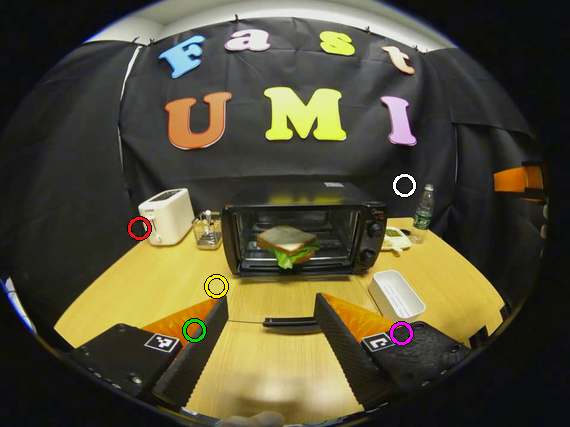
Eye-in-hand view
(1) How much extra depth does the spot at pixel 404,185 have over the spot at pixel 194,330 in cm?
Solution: about 73.5 centimeters
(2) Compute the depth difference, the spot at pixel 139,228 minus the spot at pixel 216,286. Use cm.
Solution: about 37.5 centimeters
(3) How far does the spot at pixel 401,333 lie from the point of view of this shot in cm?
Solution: about 6.4 centimeters
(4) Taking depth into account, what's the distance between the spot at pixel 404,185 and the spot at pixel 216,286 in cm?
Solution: about 94.3 centimeters
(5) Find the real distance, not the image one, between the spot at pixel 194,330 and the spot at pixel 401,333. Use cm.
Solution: about 11.5 centimeters
